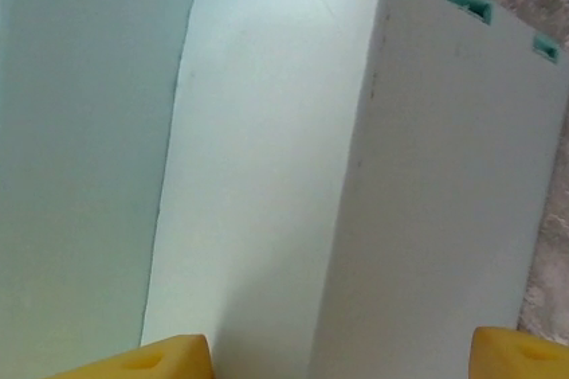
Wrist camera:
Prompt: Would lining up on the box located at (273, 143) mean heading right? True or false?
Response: false

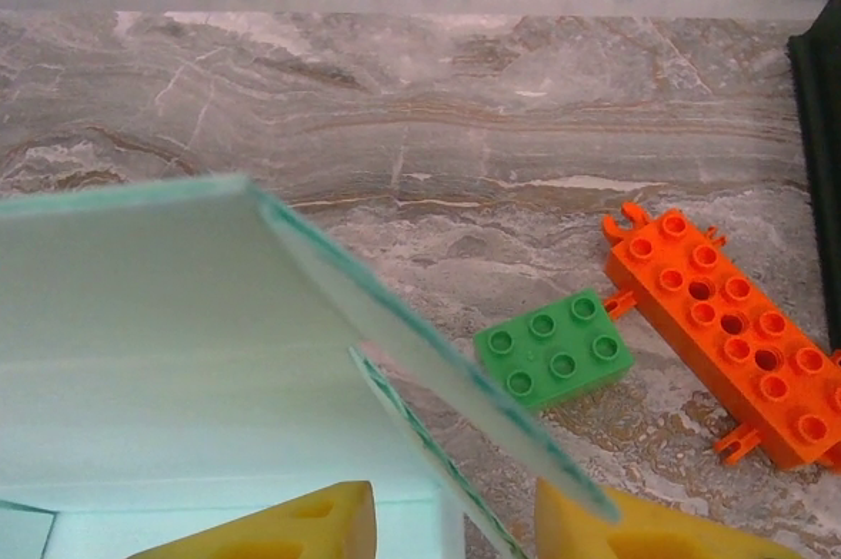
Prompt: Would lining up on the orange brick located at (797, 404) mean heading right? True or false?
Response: true

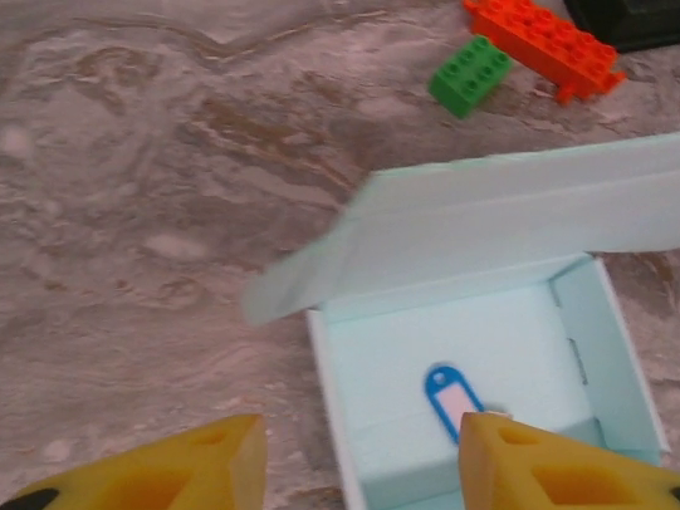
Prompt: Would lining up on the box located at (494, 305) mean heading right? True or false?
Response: true

